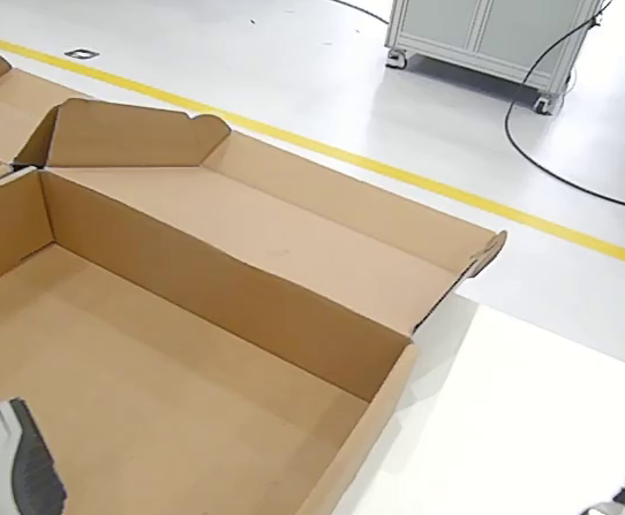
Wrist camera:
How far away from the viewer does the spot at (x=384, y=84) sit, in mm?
2839mm
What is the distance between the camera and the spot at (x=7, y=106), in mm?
705mm
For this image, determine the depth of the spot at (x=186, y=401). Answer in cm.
36.6cm
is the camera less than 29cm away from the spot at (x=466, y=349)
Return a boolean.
False
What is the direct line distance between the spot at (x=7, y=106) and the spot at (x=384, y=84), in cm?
233.8cm
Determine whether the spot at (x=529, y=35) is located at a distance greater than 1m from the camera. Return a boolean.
True
